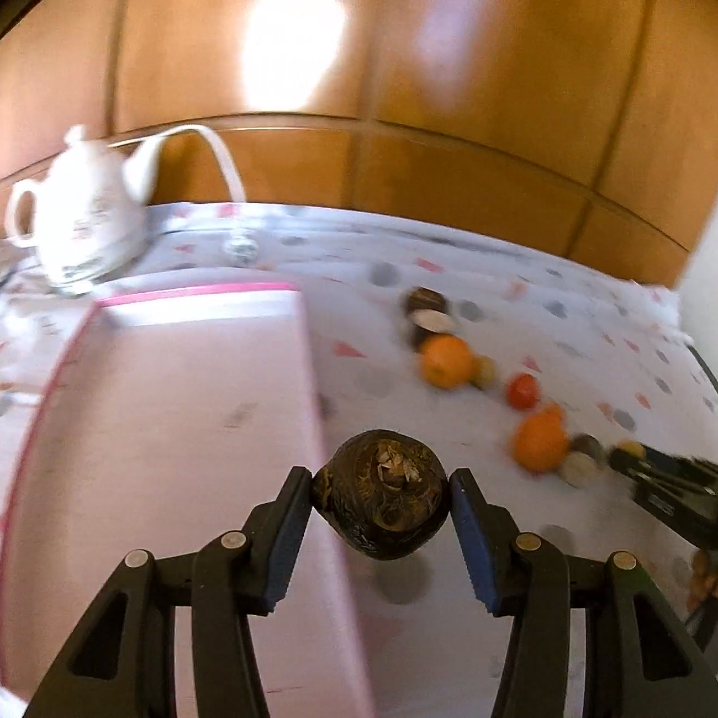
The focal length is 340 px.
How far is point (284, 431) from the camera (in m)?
0.199
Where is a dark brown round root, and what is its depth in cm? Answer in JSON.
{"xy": [383, 492], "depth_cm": 10.2}
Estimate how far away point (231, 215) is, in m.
0.378
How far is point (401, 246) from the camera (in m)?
0.418
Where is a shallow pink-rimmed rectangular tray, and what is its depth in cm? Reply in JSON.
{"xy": [178, 415], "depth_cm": 19.1}
